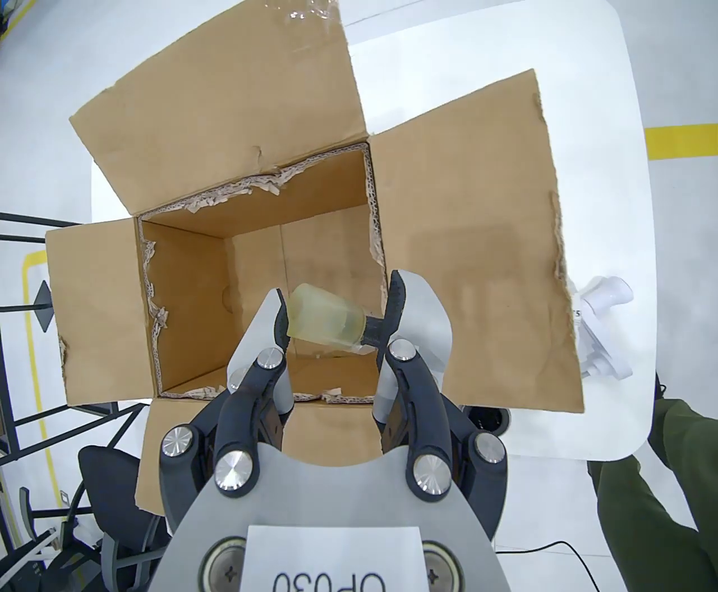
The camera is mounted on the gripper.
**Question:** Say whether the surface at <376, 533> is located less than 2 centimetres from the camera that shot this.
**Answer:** Nope

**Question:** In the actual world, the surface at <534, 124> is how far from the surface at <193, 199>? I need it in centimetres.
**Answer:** 32.8

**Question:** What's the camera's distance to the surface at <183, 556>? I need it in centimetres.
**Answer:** 4.7

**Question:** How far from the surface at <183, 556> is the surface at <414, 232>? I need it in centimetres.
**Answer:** 21.2

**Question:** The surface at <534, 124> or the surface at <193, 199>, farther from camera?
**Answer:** surface at <193, 199>

